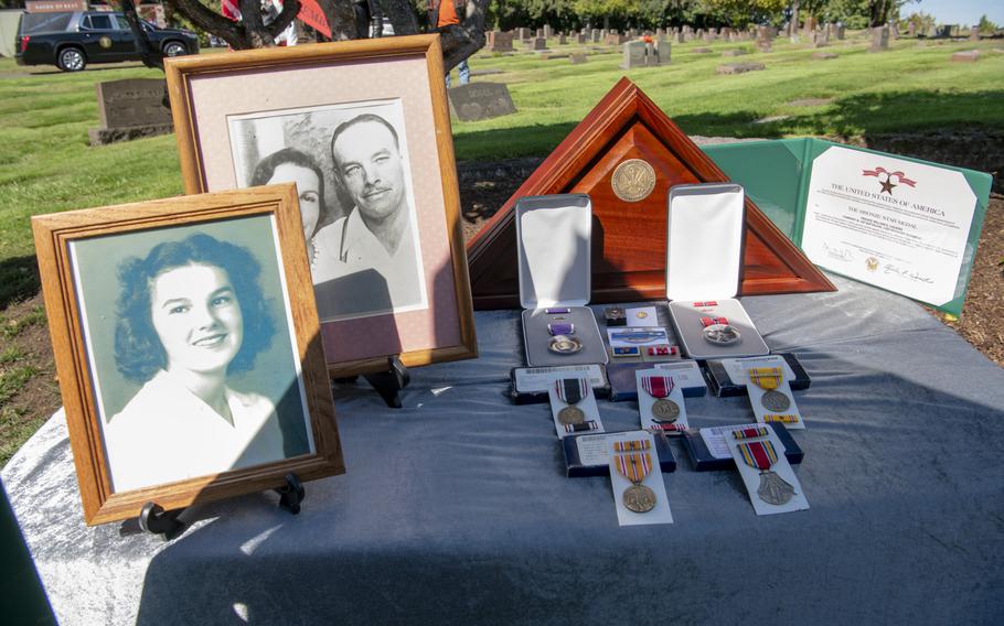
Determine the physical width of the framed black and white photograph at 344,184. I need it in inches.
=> 13.9 in
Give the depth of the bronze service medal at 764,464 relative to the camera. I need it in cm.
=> 104.2 cm
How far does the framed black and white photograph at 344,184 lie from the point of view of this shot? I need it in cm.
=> 113.3 cm
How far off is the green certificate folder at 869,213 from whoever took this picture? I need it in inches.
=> 60.6 in
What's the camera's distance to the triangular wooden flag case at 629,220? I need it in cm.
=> 148.7 cm
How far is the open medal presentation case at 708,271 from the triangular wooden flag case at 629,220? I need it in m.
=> 0.161 m
